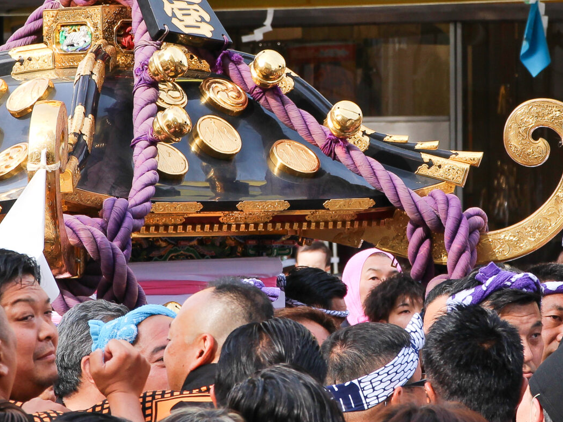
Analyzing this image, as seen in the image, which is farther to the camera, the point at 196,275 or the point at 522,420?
the point at 196,275

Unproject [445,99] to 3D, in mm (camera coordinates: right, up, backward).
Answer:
(1260, 856, -22119)

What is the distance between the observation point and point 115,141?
358 inches

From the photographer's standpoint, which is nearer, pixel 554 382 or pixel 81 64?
pixel 554 382

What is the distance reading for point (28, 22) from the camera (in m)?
10.2

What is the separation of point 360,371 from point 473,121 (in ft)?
52.1

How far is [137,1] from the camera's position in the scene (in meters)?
9.25

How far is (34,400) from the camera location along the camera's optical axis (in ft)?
23.7

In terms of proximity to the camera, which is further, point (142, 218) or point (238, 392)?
point (142, 218)

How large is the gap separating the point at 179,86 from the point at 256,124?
29cm

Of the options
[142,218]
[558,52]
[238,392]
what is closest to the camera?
[238,392]

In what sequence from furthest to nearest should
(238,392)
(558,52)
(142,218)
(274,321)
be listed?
(558,52), (142,218), (274,321), (238,392)

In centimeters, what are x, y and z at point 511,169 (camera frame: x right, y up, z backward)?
(178, 32, -2229)

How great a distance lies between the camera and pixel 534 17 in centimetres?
2008

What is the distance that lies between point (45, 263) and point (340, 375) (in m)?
1.66

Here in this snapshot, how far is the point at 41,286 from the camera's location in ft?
24.5

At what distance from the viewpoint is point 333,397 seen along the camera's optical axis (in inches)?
229

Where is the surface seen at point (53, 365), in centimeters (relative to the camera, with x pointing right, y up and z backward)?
(-57, -39, -729)

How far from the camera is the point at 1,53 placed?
998 cm

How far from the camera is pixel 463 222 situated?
8985 mm

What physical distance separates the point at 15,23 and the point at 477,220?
15721 millimetres

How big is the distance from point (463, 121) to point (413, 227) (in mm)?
13142

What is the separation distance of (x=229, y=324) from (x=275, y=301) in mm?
2865
